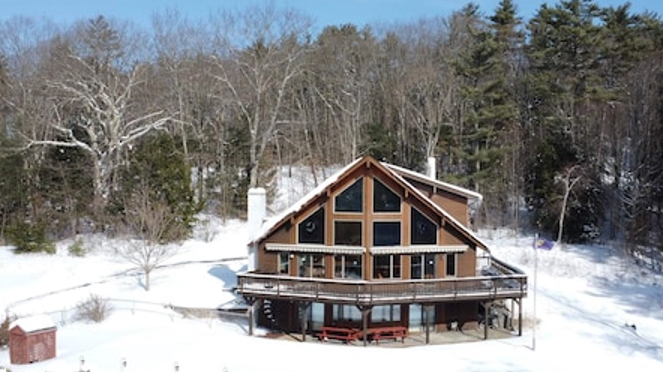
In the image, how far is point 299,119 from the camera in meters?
52.9

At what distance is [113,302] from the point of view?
27104mm

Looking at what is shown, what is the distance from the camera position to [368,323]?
2419 centimetres

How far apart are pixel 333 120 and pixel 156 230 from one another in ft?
83.6

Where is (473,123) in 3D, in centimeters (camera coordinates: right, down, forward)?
(1018, -447, 4265)

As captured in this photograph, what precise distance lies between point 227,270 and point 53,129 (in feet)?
62.1

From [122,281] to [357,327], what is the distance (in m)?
13.3

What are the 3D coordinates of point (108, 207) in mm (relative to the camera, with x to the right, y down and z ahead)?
(-13703, 1344, 36890)

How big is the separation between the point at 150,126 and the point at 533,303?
2600 cm

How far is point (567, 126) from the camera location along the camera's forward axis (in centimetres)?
4234

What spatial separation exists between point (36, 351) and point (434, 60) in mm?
40681

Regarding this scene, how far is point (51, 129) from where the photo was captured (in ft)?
138

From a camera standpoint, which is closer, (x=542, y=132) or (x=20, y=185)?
(x=20, y=185)

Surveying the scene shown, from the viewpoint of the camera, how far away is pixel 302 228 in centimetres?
2492

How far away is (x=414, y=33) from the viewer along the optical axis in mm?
59004

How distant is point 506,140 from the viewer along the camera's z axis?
43.4 metres

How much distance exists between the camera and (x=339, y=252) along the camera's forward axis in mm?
24365

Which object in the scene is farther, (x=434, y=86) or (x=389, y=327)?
(x=434, y=86)

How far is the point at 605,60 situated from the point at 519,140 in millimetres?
9946

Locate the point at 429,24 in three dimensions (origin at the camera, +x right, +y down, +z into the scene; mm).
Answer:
(9996, -16378, 60587)

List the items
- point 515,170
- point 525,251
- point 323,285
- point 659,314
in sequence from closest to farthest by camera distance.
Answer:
point 323,285, point 659,314, point 525,251, point 515,170

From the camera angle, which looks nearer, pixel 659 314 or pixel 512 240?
pixel 659 314

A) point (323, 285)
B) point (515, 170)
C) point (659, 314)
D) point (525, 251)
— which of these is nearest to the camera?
point (323, 285)
